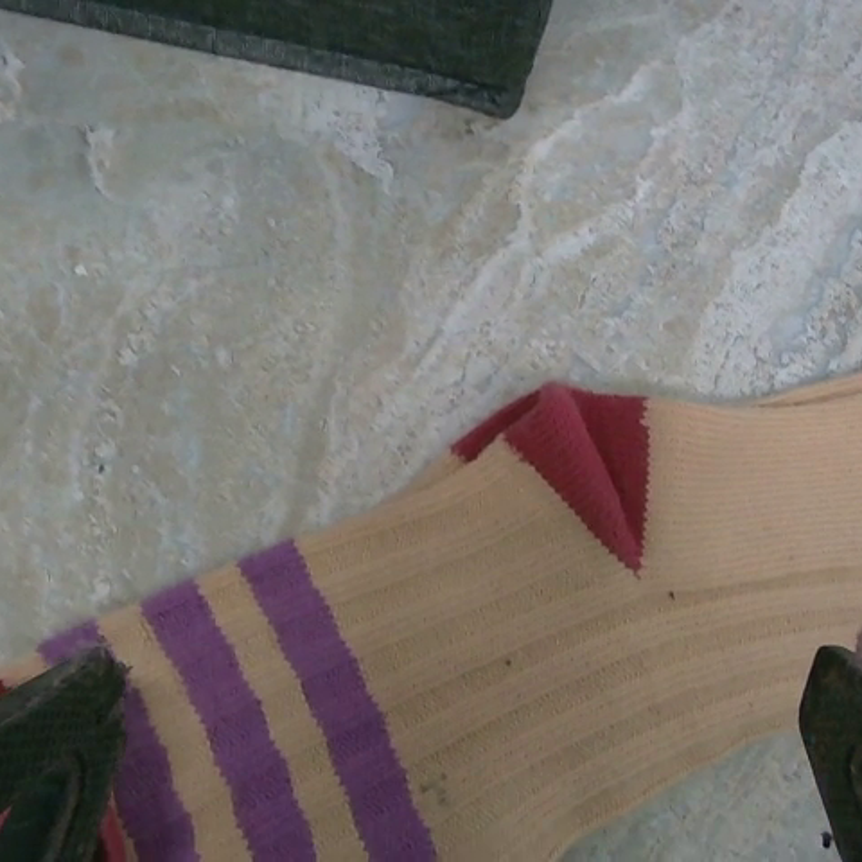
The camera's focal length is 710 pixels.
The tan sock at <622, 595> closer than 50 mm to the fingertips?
no
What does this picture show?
It shows a close view of a tan sock with purple stripes and a red heel on a marbled grey surface, between the dark fingers of a gripper.
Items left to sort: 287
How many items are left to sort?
287 items
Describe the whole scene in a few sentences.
A tan ribbed sock with purple stripes and a red heel lies on a mottled grey and white stone-like surface. The corner of a dark green fabric-like item is visible at the top left. Dark gripper fingers poke in at the lower left and lower right edges.
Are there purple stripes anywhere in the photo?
Yes, there are purple stripes in the photo.
